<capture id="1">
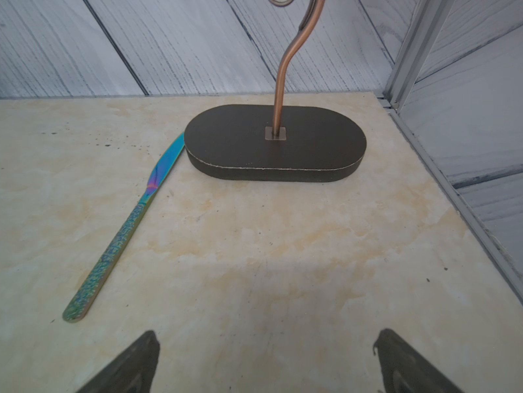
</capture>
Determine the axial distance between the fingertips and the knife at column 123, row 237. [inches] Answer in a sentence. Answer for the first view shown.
Projected onto the approach axis, the distance from the fingertips to the knife at column 123, row 237 comes to 3.9 in.
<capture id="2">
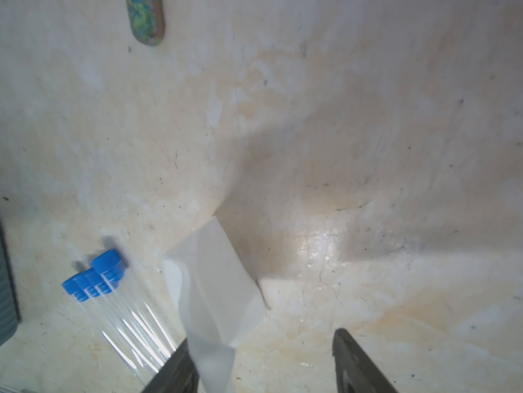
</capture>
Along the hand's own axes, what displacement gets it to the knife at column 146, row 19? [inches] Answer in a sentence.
Your fingertips get to the knife at column 146, row 19 if you move the hand 2.1 in to the left, 4.4 in up and 2.1 in forward.
